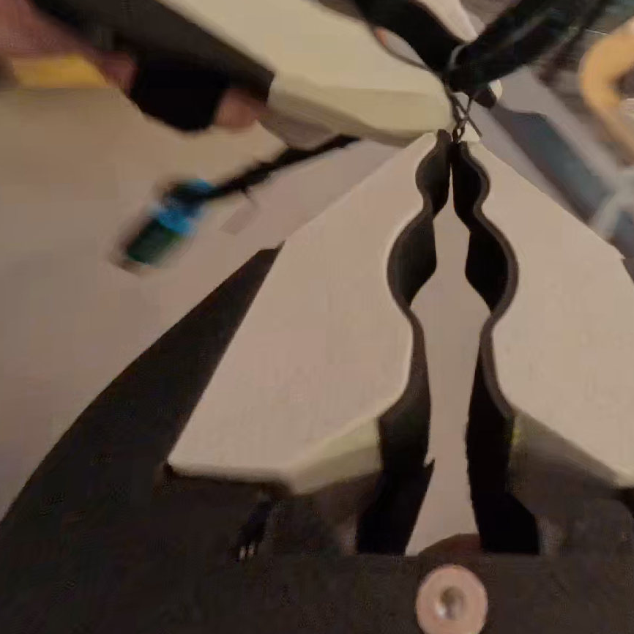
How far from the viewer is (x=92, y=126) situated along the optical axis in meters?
0.44

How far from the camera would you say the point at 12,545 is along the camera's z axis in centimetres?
7.1

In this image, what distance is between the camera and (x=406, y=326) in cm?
8.2

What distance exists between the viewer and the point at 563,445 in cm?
6.6

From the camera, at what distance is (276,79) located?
13.1cm

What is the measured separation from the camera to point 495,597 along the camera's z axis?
0.05 meters

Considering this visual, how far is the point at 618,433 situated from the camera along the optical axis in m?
0.07

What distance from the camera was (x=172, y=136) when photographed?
461mm

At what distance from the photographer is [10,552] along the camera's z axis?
0.230ft

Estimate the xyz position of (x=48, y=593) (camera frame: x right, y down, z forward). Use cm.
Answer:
(-2.2, 2.3, 6.6)
